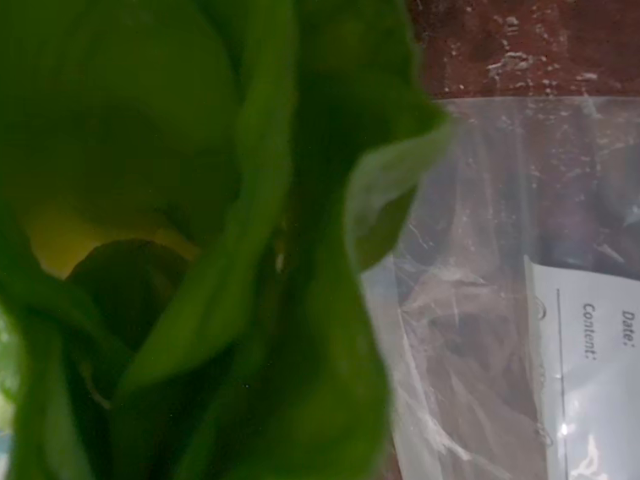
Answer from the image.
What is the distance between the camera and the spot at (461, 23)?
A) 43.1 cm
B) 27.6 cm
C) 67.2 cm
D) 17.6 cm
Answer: B
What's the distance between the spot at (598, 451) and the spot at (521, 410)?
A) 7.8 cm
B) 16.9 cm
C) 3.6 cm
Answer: C
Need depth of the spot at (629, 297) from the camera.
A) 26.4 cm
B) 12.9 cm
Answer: A
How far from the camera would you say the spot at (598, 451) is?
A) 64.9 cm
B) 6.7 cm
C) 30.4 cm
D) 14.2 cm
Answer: C
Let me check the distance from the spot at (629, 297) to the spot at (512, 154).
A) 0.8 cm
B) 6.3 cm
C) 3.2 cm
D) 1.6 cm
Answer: B
